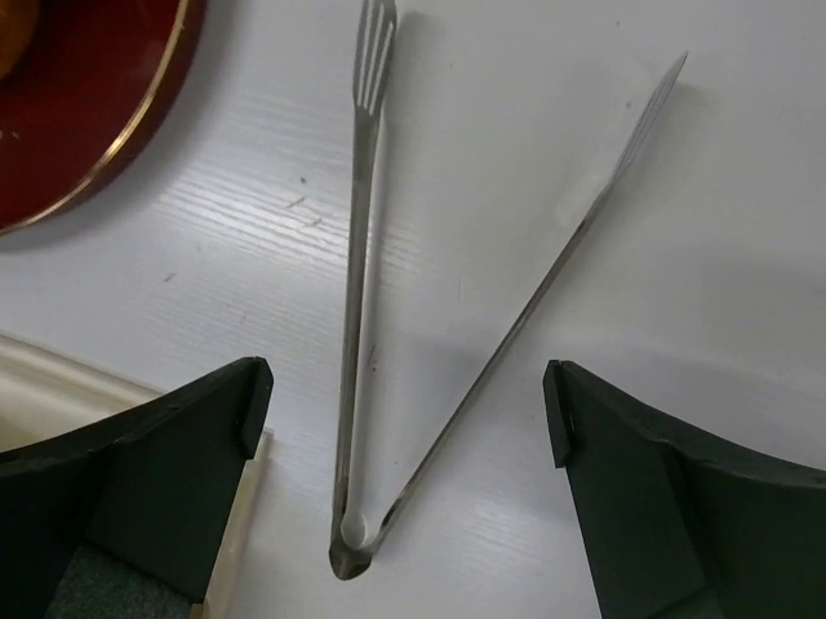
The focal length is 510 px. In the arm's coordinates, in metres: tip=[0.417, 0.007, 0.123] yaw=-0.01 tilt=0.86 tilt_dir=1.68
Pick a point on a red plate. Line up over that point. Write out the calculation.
Red plate: at (96, 83)
Where the gripper would land: (441, 341)
Error right in the image ≈ -0.179 m
Error up in the image ≈ 0.132 m
Image right, in the arm's axes = (cos(yaw), sin(yaw)) = (cos(-0.01), sin(-0.01)) = (1.000, -0.010)
Image up, in the arm's axes = (-sin(yaw), cos(yaw)) = (0.010, 1.000)
Move = error right × image right + error up × image up = -0.179 × (1.000, -0.010) + 0.132 × (0.010, 1.000) = (-0.178, 0.134) m
New position = tip + move = (0.417, 0.007) + (-0.178, 0.134) = (0.239, 0.141) m
Distance to move = √((-0.178)² + 0.134²) = 0.223 m
Lined up to begin with (within 0.02 m)? 0.223 ≥ 0.02, so no
